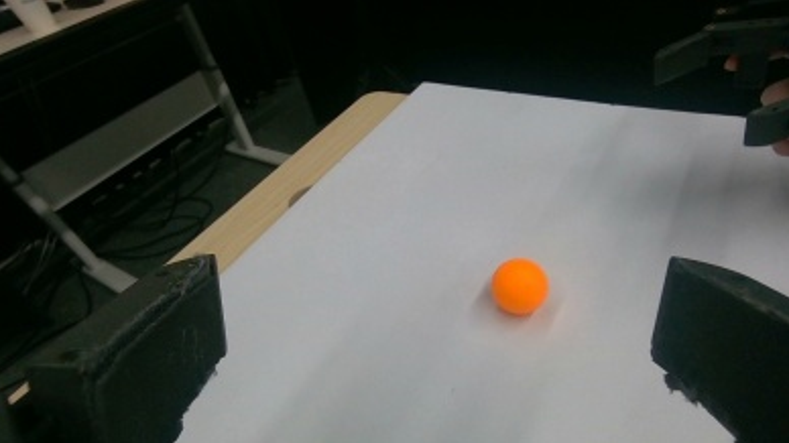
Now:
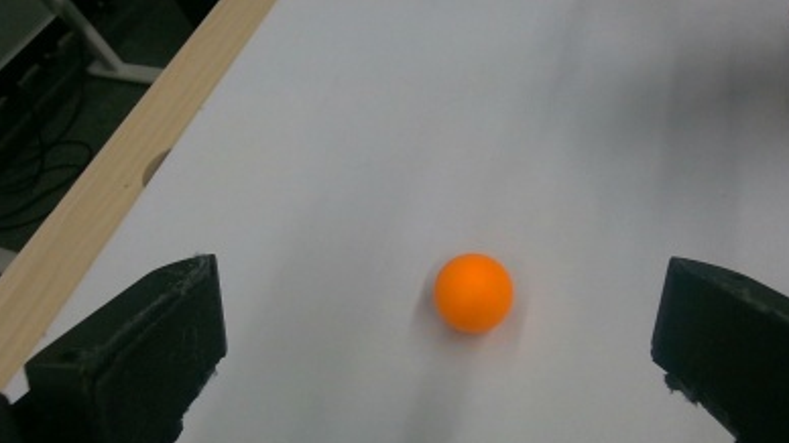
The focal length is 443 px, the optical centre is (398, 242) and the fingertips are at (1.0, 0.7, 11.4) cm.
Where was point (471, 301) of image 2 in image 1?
[516, 291]
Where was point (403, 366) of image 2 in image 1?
[461, 337]
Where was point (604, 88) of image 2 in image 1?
[634, 175]
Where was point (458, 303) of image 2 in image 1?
[507, 292]
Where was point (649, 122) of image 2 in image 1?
[665, 198]
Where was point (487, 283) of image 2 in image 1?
[529, 279]
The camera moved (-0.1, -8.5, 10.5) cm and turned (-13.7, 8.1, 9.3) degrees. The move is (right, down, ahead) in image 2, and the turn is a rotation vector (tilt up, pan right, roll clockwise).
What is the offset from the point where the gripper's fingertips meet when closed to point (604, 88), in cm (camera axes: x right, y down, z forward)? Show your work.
Match in image 1: (634, 175)
Lens distortion: small
With the camera's turn undone = (634, 175) rotated by (13.7, -8.1, -9.3) degrees = (551, 35)
Disparity in x = 551 - 604 = -53 px
Pixels from centre = 551 - 398 = 153 px
Depth = (focal length · move right - pixels from centre · move ahead) / disparity = (443 · (-0.1) - 153 · 10.5) / (-53) = (-44.3 - 1606.5) / (-53) = -1650.8 / (-53) = 31.1 cm
Right of the camera ≈ 14.6 cm
Down from the camera ≈ -10.9 cm
Offset = (right, down, depth) - fingertips = (14.6, -10.9, 31.1) - (1.0, 0.7, 11.4) = (13.6, -11.6, 19.7) cm
Between the fingers? no
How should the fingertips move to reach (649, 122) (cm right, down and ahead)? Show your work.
Match in image 1: (665, 198)
Lens distortion: small
With the camera's turn undone = (665, 198) rotated by (13.7, -8.1, -9.3) degrees = (581, 55)
Disparity in x = 581 - 649 = -68 px
Pixels from centre = 581 - 398 = 183 px
Depth = (focal length · move right - pixels from centre · move ahead) / disparity = (443 · (-0.1) - 183 · 10.5) / (-68) = (-44.3 - 1921.5) / (-68) = -1965.8 / (-68) = 28.9 cm
Right of the camera ≈ 16.6 cm
Down from the camera ≈ -7.8 cm
Offset = (right, down, depth) - fingertips = (16.6, -7.8, 28.9) - (1.0, 0.7, 11.4) = (15.6, -8.5, 17.5) cm
Between the fingers? no
